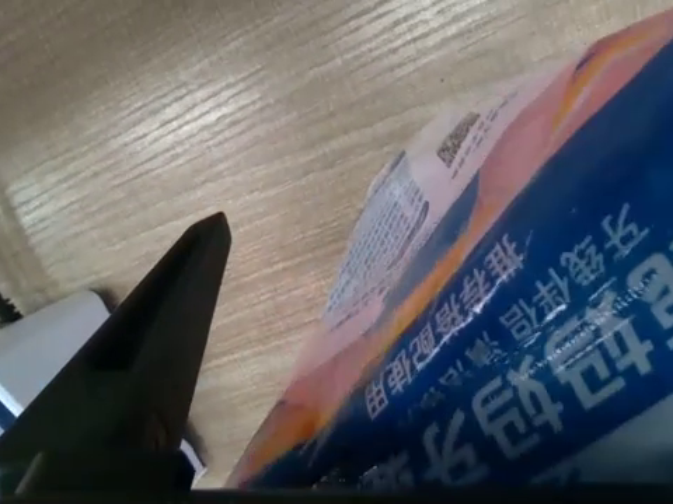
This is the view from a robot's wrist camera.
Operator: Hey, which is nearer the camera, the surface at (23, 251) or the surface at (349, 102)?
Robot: The surface at (349, 102).
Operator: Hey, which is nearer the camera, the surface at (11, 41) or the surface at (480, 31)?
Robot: The surface at (480, 31).
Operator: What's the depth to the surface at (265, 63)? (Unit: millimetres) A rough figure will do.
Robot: Estimated at 183 mm.
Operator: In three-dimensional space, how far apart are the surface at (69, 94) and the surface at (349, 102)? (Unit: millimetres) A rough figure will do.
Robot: My estimate is 125 mm.
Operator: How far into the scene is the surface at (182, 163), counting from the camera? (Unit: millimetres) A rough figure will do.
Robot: 202 mm, roughly.
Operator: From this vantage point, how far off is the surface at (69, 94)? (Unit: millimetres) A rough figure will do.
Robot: About 208 mm.
